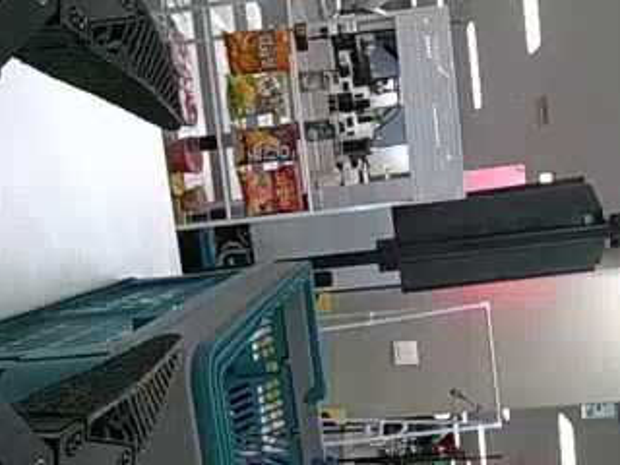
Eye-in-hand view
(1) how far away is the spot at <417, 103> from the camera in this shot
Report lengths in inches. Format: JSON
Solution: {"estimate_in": 59.5}
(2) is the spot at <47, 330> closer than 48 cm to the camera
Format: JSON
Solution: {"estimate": true}
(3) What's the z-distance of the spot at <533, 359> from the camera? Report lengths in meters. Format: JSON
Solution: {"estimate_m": 2.082}
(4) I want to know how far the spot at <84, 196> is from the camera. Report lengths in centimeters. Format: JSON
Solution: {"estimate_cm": 51.1}
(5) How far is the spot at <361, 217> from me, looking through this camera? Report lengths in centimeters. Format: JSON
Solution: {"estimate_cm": 222.8}
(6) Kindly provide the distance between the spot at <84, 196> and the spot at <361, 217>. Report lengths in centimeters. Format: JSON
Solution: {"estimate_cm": 180.1}
